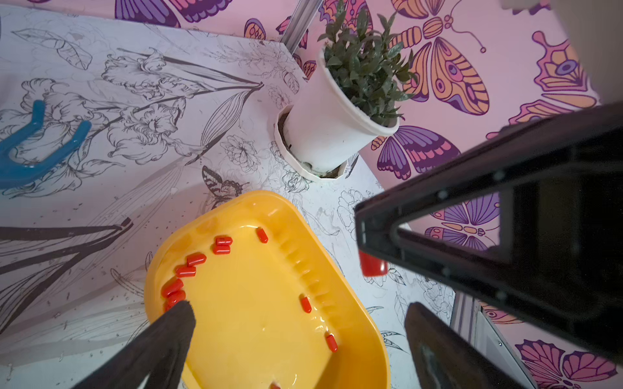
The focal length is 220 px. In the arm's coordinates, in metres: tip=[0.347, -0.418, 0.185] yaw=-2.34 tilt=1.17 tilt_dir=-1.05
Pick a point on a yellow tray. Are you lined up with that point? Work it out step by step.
Yellow tray: pixel (258, 343)
Going straight down, the gripper lands at: (205, 337)
Gap right in the picture: about 0.057 m
Gap up in the picture: about -0.004 m
Picture right, in the arm's axes = (cos(yaw), sin(yaw)) = (cos(-2.34), sin(-2.34)) = (-0.696, -0.718)
Picture up, in the arm's axes = (-sin(yaw), cos(yaw)) = (0.718, -0.696)
Move = gap right * picture right + gap up * picture up = 0.057 * (-0.696, -0.718) + (-0.004) * (0.718, -0.696) = (-0.043, -0.038) m
Target = tip + move = (0.347, -0.418) + (-0.043, -0.038) = (0.304, -0.456) m
Distance to move = sqrt((-0.043)^2 + (-0.038)^2) = 0.057 m
Lined up (within 0.02 m)? 0.057 >= 0.02, so no
